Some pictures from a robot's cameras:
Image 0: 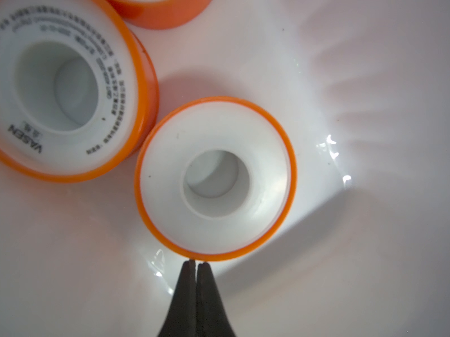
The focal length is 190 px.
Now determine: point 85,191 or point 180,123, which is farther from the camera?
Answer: Point 85,191
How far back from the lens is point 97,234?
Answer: 99 millimetres
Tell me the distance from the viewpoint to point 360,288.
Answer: 111 millimetres
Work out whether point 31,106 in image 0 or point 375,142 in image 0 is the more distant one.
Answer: Point 375,142 in image 0
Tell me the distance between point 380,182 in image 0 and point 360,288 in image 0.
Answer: 54 millimetres
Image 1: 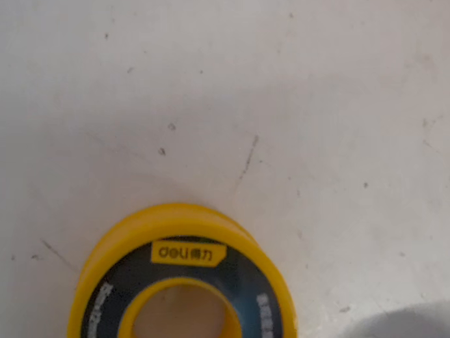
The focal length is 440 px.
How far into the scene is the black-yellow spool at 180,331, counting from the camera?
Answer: 118 millimetres
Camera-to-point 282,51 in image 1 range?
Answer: 119 millimetres
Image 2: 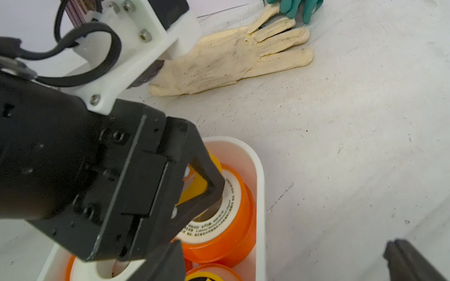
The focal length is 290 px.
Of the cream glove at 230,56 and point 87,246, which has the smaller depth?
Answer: Point 87,246
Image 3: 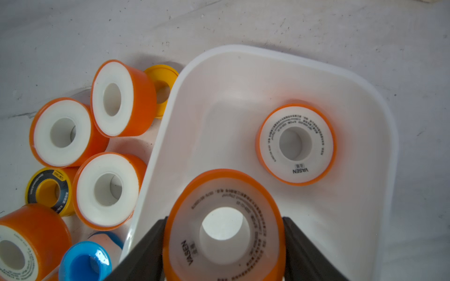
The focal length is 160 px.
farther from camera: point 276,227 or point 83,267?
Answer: Point 83,267
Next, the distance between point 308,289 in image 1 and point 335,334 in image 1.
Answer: 15 millimetres
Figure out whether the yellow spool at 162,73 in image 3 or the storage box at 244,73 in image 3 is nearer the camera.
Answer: The storage box
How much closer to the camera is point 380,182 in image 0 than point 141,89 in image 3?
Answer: 36 millimetres
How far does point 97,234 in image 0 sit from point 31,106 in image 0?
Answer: 67 millimetres
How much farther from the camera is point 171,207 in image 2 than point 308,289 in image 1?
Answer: 40 millimetres
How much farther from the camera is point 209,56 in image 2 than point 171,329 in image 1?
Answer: 351 millimetres
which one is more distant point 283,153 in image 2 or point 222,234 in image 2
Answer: Point 283,153 in image 2
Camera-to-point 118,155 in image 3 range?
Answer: 163 millimetres
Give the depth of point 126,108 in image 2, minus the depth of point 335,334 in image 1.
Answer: 29 millimetres
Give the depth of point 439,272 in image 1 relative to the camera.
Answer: 133 millimetres
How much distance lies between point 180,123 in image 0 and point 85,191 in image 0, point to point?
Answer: 70 millimetres
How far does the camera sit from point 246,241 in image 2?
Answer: 253 millimetres
